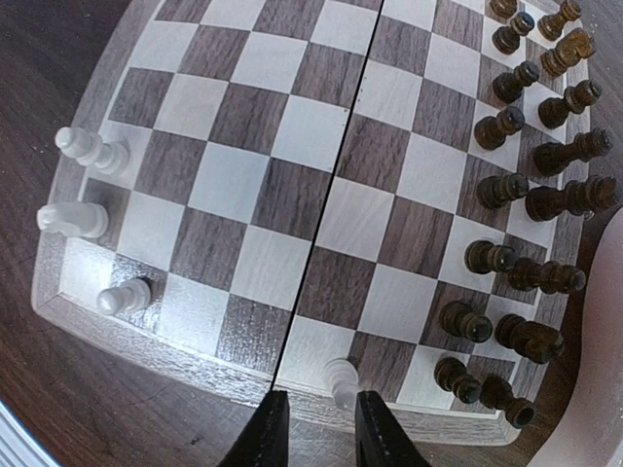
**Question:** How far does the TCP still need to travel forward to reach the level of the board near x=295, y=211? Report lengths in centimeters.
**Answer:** 6.8

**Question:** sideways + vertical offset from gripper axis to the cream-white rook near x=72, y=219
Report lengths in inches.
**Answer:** 4.0 to the left, 1.9 up

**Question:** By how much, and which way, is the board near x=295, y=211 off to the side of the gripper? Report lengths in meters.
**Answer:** 0.011 to the left

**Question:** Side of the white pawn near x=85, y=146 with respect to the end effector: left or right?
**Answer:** left

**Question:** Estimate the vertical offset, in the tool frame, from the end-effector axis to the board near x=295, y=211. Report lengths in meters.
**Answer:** 0.039 up

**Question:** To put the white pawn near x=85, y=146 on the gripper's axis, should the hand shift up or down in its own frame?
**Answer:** up

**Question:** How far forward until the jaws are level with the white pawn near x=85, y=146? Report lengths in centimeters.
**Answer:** 4.8

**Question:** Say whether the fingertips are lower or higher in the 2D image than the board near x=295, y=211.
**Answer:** lower

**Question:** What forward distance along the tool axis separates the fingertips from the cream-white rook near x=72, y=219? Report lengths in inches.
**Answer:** 1.5

